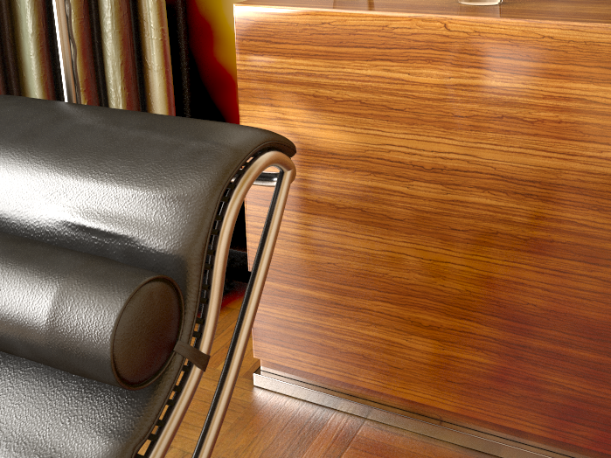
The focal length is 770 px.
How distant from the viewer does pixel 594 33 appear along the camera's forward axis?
1204 millimetres

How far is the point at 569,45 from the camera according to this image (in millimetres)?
1231

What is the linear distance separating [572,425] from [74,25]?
1.38 meters

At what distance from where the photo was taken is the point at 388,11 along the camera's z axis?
136 cm

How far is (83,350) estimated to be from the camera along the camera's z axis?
2.86ft

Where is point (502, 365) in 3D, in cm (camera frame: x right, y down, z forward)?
(38, 26, 153)

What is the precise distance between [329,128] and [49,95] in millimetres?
761

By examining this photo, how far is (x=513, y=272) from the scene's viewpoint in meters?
1.44

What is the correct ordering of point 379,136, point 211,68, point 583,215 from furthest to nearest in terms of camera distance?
point 211,68 → point 379,136 → point 583,215

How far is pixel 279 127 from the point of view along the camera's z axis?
1560mm

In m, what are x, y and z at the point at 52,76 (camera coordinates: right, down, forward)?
(-0.61, -0.37, 1.86)

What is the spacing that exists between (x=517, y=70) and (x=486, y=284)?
1.38 ft

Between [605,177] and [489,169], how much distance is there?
0.66 ft

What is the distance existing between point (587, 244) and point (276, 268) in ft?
2.17

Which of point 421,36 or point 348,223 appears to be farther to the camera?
point 348,223

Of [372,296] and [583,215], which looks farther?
[372,296]

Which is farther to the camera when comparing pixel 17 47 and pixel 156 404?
pixel 17 47

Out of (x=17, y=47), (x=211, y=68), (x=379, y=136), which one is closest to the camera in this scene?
(x=379, y=136)

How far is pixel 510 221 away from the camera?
140 cm

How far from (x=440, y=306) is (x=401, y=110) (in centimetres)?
40

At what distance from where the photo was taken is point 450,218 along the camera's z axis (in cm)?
146

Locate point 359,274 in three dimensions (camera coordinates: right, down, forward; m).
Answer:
(0.11, 0.09, 1.61)

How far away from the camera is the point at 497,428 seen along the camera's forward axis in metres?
1.63
